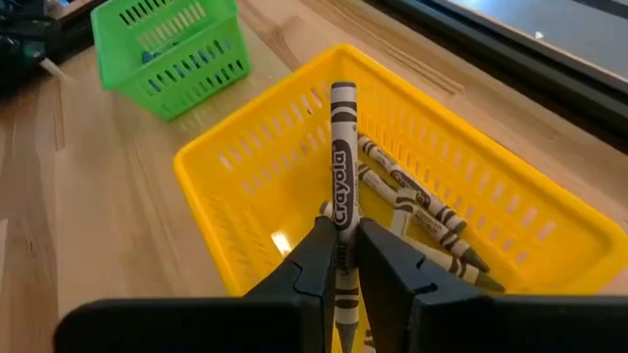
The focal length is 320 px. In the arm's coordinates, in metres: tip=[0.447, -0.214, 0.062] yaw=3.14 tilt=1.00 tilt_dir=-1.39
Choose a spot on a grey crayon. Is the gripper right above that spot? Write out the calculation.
Grey crayon: at (342, 147)
Going straight down, the gripper lands at: (351, 231)
Error right in the image ≈ 0.004 m
Error up in the image ≈ 0.018 m
Image right, in the arm's axes = (cos(yaw), sin(yaw)) = (cos(3.14), sin(3.14)) = (-1.000, 0.002)
Image up, in the arm's axes = (-sin(yaw), cos(yaw)) = (-0.002, -1.000)
Move = error right × image right + error up × image up = 0.004 × (-1.000, 0.002) + 0.018 × (-0.002, -1.000) = (-0.004, -0.018) m
Goal = tip + move = (0.447, -0.214) + (-0.004, -0.018) = (0.443, -0.232) m
Length of the move = √((-0.004)² + (-0.018)²) = 0.018 m
Lined up (within 0.02 m)? 0.018 < 0.02, so yes
